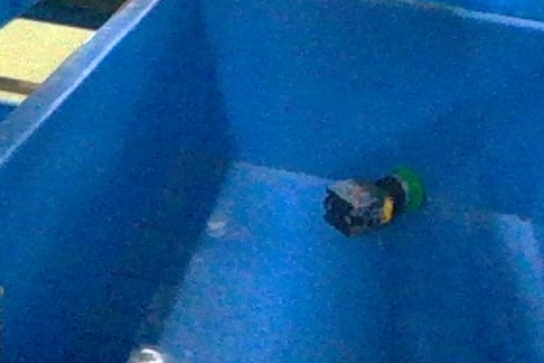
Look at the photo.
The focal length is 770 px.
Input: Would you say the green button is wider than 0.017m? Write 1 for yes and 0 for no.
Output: 1
